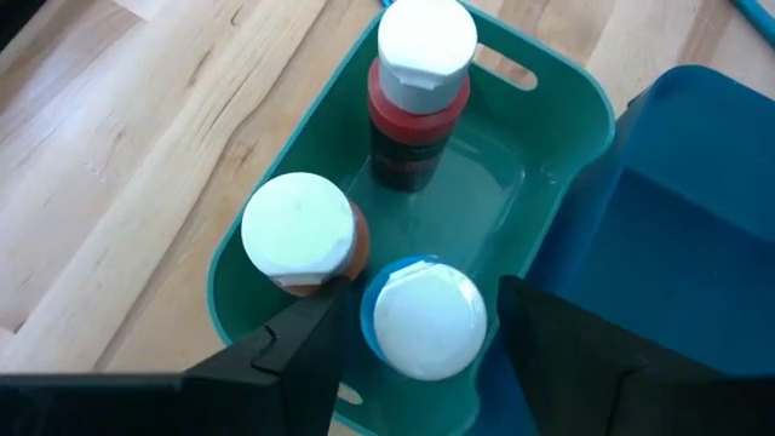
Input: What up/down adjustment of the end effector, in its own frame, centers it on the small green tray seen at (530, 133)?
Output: 3.1 cm up
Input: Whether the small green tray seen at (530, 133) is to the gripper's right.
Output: yes
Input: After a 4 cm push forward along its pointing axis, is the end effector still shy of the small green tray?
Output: yes
